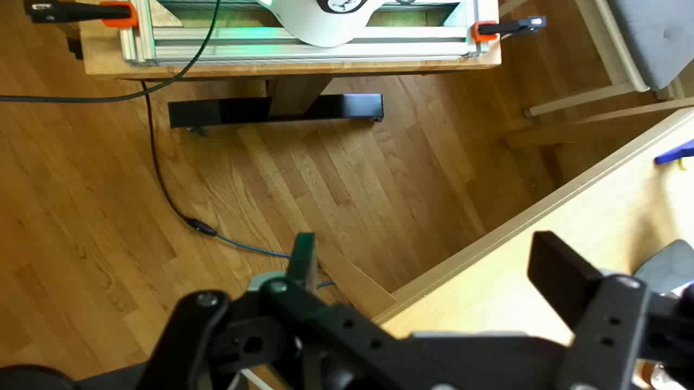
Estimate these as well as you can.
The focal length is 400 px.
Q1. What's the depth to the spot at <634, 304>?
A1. The camera is 10.2 centimeters from the spot at <634, 304>.

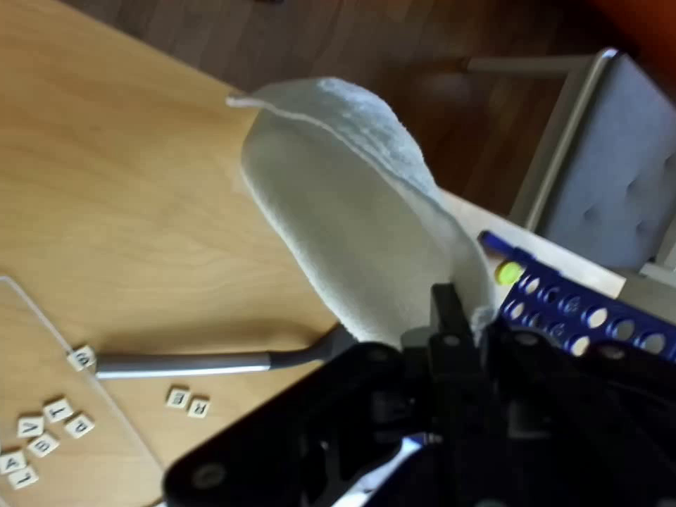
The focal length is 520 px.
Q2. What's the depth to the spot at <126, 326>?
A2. The camera is 52.3 centimeters from the spot at <126, 326>.

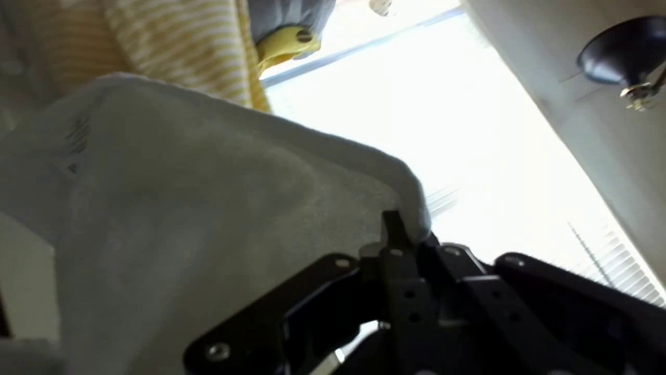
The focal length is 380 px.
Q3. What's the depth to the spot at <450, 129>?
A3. The camera is 108.5 centimeters from the spot at <450, 129>.

